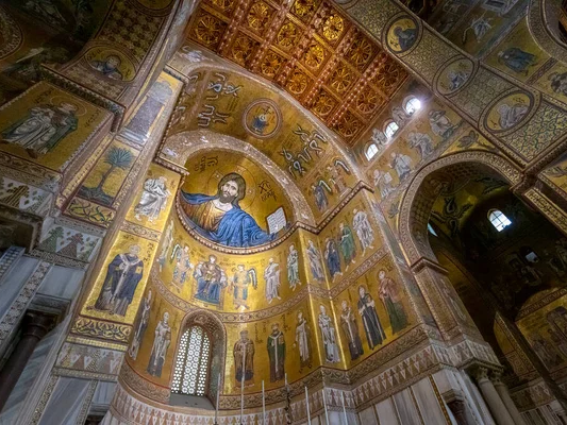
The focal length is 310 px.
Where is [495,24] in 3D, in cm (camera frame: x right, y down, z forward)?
(596, -530, 909)

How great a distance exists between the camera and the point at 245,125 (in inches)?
517

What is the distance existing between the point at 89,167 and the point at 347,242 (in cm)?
787

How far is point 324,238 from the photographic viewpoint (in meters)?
11.6

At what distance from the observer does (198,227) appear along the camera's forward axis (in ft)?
37.9

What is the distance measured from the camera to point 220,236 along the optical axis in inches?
474

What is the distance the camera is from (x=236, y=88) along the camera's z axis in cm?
1188

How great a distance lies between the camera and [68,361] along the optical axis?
4724 mm

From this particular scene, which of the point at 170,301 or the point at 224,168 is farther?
the point at 224,168

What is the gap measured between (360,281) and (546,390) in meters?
6.41

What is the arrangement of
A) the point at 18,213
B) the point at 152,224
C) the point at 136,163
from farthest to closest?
the point at 152,224 > the point at 136,163 > the point at 18,213

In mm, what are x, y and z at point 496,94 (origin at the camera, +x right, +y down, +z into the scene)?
(5372, -3005, 8160)

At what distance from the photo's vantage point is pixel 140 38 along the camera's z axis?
19.6ft

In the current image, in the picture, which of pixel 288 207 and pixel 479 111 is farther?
pixel 288 207

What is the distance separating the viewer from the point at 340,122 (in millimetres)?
13157

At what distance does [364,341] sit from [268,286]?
383 cm

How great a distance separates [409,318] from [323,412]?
2.90 metres

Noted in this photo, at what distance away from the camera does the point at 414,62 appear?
398 inches

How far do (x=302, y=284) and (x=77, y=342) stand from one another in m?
6.37

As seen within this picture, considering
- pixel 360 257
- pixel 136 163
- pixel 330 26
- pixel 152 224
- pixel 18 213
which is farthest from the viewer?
pixel 330 26

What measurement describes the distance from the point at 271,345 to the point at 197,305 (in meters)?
2.57

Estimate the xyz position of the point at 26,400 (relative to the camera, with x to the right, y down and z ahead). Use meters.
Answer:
(-2.53, 1.84, 2.96)

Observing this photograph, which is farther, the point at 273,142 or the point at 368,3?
the point at 273,142
